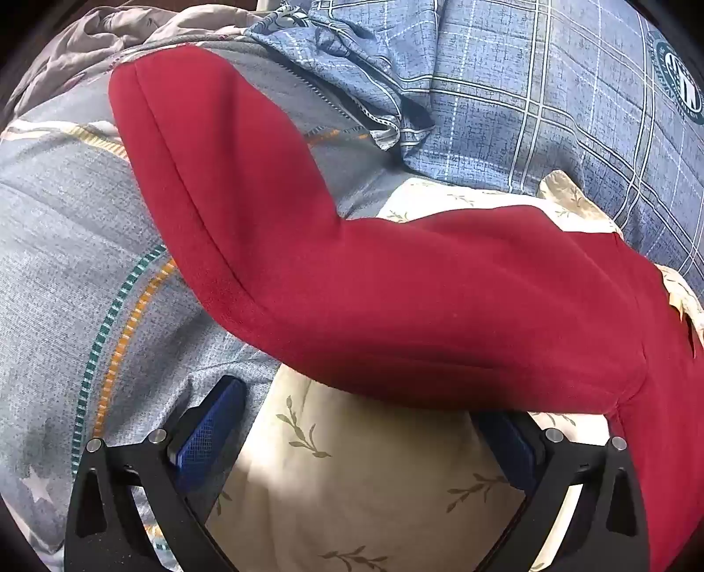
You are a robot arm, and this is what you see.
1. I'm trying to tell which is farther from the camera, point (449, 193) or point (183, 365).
That's point (449, 193).
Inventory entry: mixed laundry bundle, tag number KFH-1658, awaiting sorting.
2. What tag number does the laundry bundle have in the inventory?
The laundry bundle's tag number is KFH-1658.
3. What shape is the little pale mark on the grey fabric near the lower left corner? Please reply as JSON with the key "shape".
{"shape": "star"}
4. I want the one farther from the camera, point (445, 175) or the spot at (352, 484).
It would be point (445, 175).
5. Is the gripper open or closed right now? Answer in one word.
Open
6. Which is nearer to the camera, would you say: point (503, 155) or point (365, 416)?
That's point (365, 416).
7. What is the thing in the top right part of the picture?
It is a piece of blue plaid fabric with a round dark badge on it.
